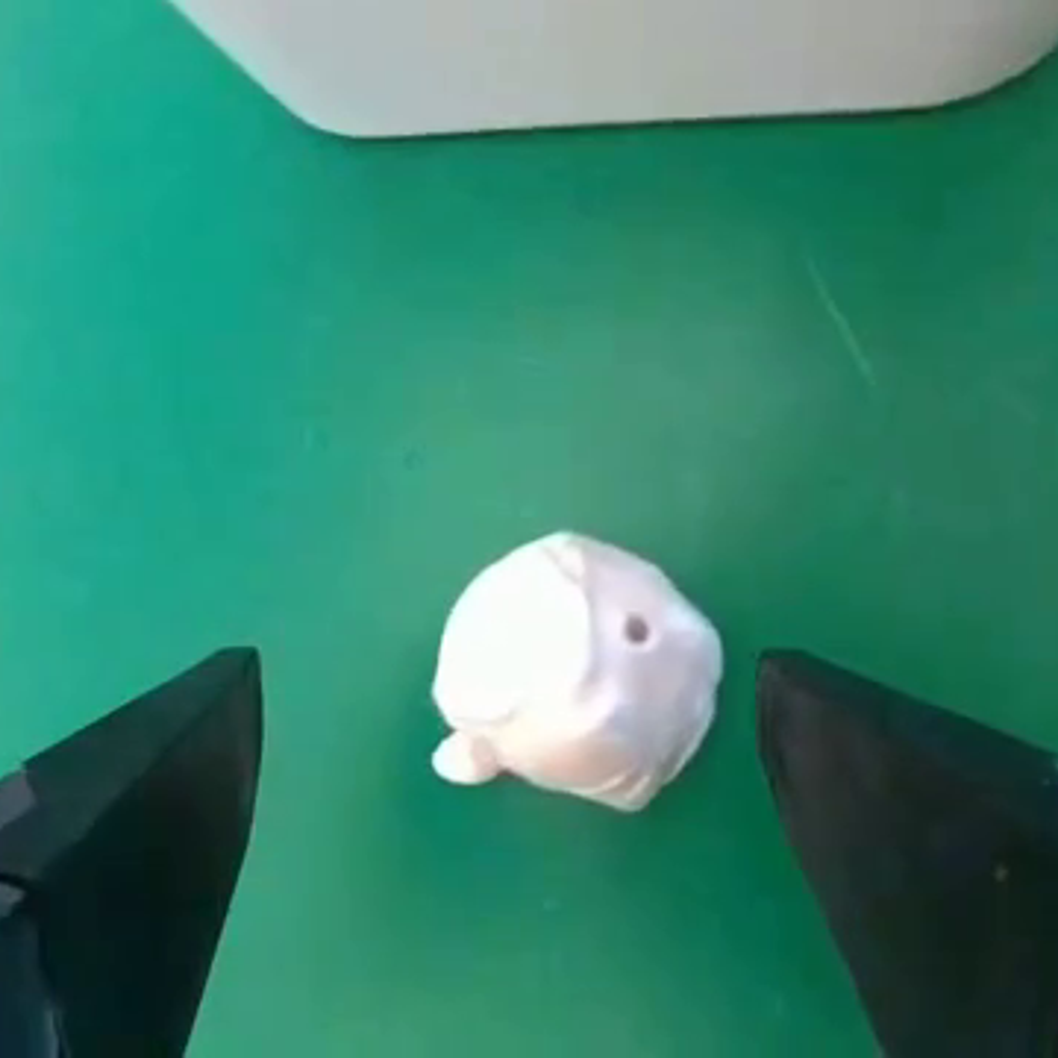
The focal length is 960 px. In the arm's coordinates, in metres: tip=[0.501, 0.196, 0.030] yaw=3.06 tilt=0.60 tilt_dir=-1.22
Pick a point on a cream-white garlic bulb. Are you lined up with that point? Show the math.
Cream-white garlic bulb: at (580, 674)
Going straight down, the gripper lands at: (527, 708)
Error right in the image ~ 0.007 m
Error up in the image ~ 0.004 m
Image right, in the arm's axes = (cos(yaw), sin(yaw)) = (cos(3.06), sin(3.06)) = (-0.997, 0.082)
Image up, in the arm's axes = (-sin(yaw), cos(yaw)) = (-0.082, -0.997)
Move = error right * image right + error up * image up = 0.007 * (-0.997, 0.082) + 0.004 * (-0.082, -0.997) = (-0.007, -0.003) m
Target = tip + move = (0.501, 0.196) + (-0.007, -0.003) = (0.494, 0.193) m
Length of the move = sqrt((-0.007)**2 + (-0.003)**2) = 0.008 m
Lined up (within 0.02 m)? 0.008 < 0.02, so yes
